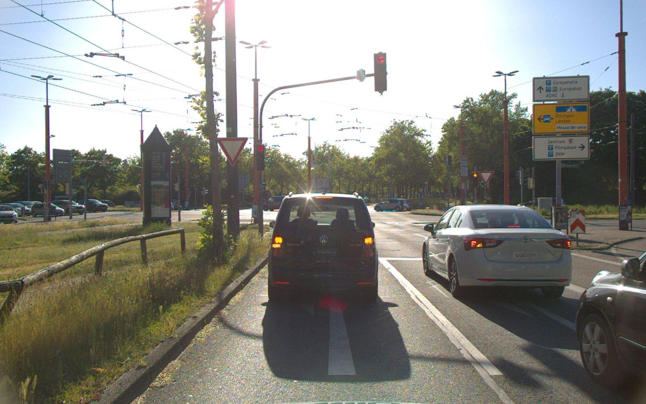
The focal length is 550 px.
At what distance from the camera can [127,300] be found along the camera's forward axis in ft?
22.1

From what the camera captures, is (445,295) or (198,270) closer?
(445,295)

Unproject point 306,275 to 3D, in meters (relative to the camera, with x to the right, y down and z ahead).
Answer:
(-0.23, 1.01, 7.88)

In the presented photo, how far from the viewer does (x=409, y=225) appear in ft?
116

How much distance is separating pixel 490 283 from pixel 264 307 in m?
3.37

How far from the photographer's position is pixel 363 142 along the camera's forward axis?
38.8 meters

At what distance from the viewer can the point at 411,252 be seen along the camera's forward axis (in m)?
16.8

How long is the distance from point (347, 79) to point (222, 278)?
31.6ft

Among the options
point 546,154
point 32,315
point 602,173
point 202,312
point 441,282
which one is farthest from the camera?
point 602,173

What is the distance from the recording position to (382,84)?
55.6ft

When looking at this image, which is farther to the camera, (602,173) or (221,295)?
(602,173)

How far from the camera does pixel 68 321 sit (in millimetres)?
4962

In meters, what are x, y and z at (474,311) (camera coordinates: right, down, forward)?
(2.16, 1.49, 7.76)

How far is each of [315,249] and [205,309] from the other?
6.03 feet

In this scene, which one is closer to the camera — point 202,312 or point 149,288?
point 202,312

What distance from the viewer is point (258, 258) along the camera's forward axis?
42.6 feet

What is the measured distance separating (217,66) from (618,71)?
25.4 m

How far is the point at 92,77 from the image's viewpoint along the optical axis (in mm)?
22344

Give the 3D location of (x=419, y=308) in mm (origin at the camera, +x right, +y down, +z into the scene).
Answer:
(1399, 1465, 7883)

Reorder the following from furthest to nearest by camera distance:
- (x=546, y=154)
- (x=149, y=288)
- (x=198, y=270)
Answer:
(x=546, y=154)
(x=198, y=270)
(x=149, y=288)

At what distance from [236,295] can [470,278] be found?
3.68 metres

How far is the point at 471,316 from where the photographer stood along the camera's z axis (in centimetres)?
740

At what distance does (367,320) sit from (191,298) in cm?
245
